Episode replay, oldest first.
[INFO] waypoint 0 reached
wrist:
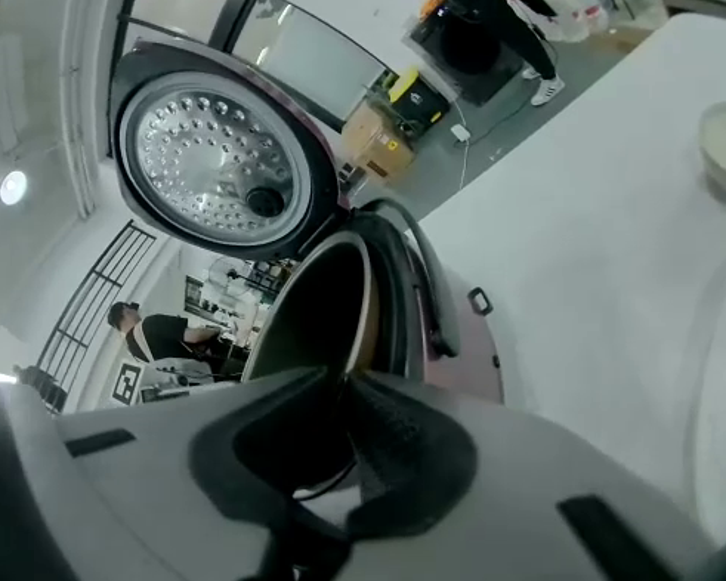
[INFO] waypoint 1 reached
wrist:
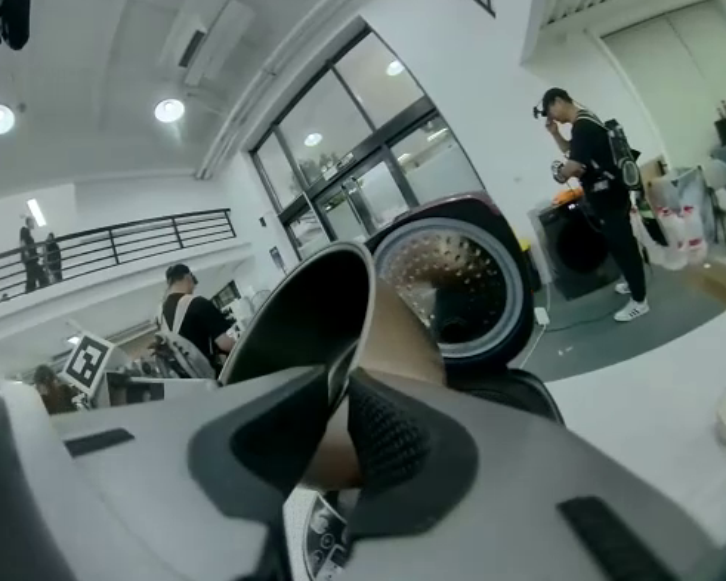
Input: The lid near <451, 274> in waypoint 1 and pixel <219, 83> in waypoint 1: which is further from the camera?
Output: pixel <219, 83> in waypoint 1
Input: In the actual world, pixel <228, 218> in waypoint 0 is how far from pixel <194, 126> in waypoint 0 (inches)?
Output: approximately 5.1 inches
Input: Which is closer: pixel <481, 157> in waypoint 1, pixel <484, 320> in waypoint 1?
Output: pixel <484, 320> in waypoint 1
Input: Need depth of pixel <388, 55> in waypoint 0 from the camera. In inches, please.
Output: approximately 64.7 inches
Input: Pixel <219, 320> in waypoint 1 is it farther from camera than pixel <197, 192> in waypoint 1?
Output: no
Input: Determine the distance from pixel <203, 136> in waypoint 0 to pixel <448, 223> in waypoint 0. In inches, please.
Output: approximately 14.8 inches
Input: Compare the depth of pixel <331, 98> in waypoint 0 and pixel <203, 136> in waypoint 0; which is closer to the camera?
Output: pixel <203, 136> in waypoint 0
